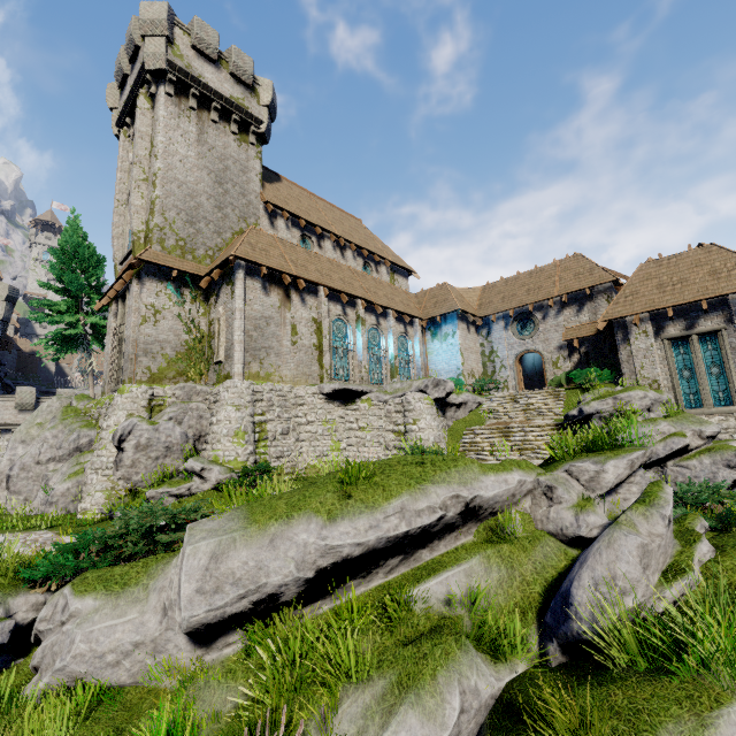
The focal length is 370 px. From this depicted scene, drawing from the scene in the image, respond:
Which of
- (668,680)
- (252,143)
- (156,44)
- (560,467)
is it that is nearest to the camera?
(668,680)

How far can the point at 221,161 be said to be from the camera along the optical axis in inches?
831

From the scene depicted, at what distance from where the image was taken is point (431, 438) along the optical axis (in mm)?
16438

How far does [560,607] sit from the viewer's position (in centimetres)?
514

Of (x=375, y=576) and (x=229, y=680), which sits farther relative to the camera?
(x=375, y=576)

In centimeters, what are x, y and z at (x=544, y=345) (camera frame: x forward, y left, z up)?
(2459, -1180, 150)

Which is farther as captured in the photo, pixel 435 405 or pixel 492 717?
pixel 435 405

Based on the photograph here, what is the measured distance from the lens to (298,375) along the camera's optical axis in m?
18.8

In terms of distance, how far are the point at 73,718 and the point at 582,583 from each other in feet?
24.1

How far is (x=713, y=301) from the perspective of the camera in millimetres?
16922

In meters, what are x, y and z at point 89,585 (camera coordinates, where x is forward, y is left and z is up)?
(6.57, 4.98, -3.89)

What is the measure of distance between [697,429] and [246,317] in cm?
1779

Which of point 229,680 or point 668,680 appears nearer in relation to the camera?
point 668,680

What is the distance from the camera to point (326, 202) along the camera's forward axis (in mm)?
31172

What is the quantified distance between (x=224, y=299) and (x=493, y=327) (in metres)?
18.7

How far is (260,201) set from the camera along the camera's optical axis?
22.6 m

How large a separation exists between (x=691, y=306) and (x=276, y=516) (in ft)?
68.7

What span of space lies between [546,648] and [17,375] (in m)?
90.1

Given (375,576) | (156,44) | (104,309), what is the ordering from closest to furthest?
(375,576)
(156,44)
(104,309)

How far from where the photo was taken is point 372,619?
5773mm

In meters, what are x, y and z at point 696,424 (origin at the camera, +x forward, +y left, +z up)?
(12.15, -10.84, -1.88)

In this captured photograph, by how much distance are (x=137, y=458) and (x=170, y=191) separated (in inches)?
525

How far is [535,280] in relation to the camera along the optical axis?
2633 centimetres
